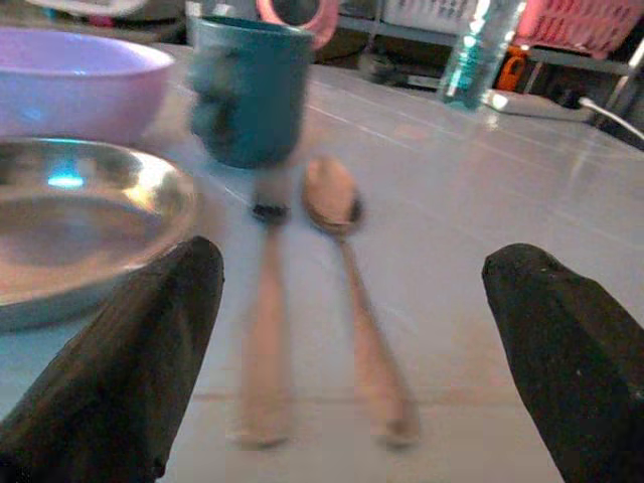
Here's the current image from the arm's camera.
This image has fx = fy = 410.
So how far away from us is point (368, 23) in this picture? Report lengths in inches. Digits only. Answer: 27.8
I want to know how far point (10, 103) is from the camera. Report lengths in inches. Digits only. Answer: 8.7
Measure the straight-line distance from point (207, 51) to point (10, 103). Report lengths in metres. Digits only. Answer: 0.113
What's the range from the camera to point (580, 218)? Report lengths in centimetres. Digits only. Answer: 33.4
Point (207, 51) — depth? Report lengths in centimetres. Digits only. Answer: 25.6
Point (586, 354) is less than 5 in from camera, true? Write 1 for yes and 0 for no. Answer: 1
